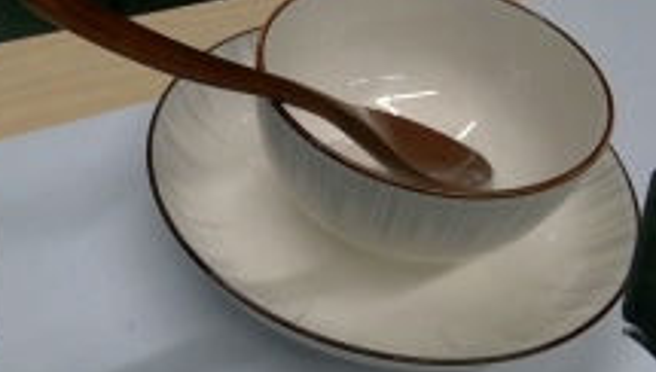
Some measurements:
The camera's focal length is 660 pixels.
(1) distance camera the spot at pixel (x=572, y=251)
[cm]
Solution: 24.6 cm, roughly.
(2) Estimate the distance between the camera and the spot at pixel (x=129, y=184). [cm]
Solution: 26.1 cm or so.
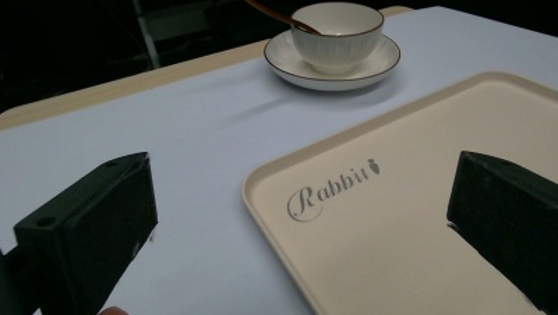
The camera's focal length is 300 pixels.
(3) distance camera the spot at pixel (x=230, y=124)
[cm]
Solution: 34.4 cm, roughly.
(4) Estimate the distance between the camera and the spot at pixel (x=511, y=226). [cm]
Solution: 7.3 cm or so.
